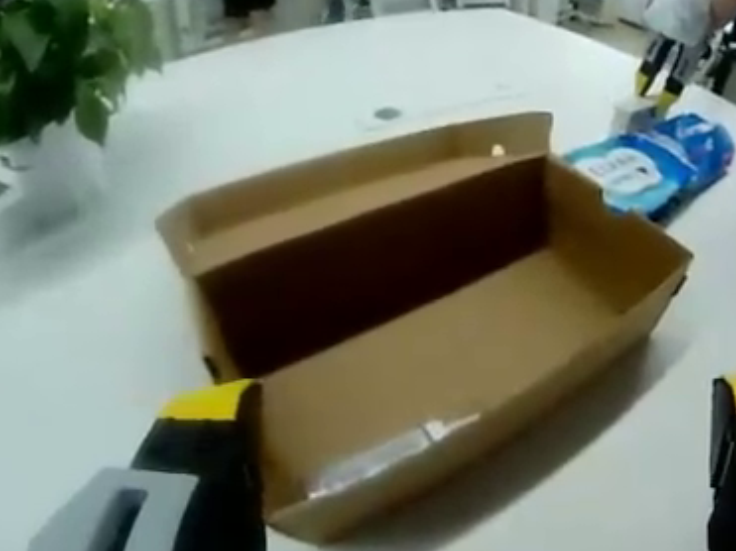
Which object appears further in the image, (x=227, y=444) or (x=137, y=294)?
(x=137, y=294)

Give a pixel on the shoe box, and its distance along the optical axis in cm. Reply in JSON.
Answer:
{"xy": [423, 304], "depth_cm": 32.9}

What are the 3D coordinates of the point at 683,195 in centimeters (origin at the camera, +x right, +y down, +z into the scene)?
(34.5, -8.0, 36.2)

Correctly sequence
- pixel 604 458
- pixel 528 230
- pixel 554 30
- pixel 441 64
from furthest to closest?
pixel 554 30 → pixel 441 64 → pixel 528 230 → pixel 604 458

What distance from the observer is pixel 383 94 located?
61.5 centimetres

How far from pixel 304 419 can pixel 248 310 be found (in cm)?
8.0

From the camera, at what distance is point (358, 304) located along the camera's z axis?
317mm

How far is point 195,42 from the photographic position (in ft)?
8.61

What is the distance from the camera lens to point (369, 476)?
0.530ft

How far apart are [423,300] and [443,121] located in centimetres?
31.1

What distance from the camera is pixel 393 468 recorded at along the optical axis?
0.545 ft

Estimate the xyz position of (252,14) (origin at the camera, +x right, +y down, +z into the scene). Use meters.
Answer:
(-0.863, -1.598, 2.287)

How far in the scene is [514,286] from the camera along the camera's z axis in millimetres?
330

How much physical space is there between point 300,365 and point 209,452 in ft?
0.71

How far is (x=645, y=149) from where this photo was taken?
39.0 cm

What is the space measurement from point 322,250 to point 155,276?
208 millimetres

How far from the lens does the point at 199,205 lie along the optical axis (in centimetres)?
37.4

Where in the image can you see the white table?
(36, 324)
